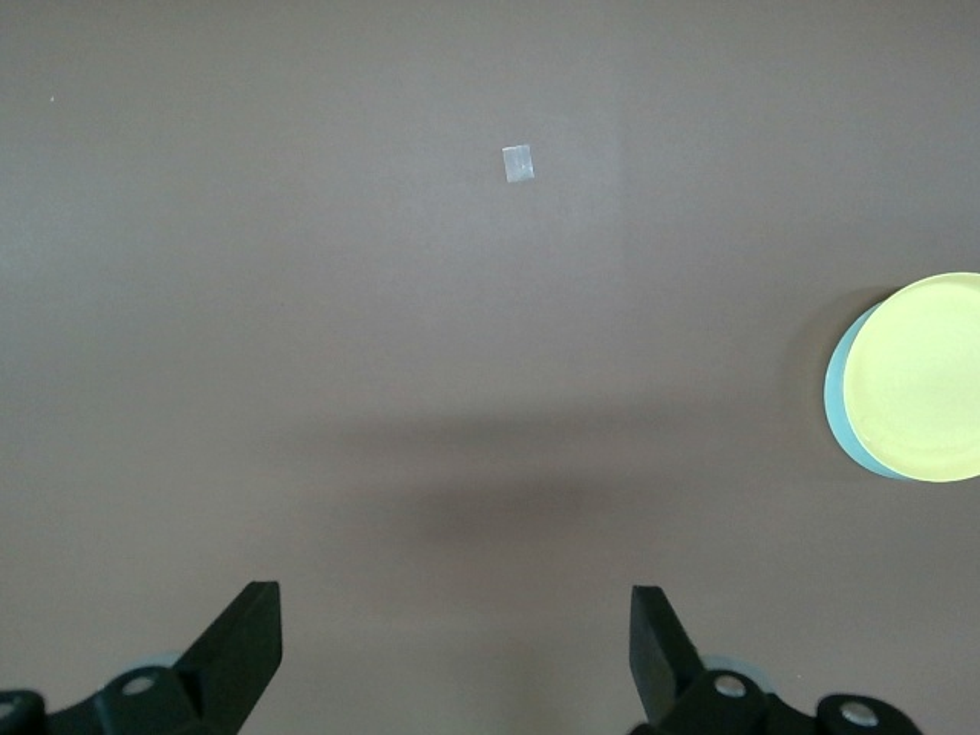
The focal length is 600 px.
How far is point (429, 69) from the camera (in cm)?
50.9
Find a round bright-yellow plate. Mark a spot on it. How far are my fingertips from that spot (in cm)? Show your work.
Where the fingertips would meet: pixel (457, 598), depth: about 16.4 cm
Round bright-yellow plate: pixel (913, 360), depth: about 53.2 cm
Forward = object depth - fingertip depth = 53.2 - 16.4 = 36.8 cm
Right of the fingertips: about 38.9 cm
Down from the fingertips: about -7.4 cm
Distance = sqrt(forward^2 + right^2 + down^2) = sqrt(36.8^2 + 38.9^2 + (-7.4)^2) = 54.1 cm
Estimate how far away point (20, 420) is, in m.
0.57
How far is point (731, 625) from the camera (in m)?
0.59
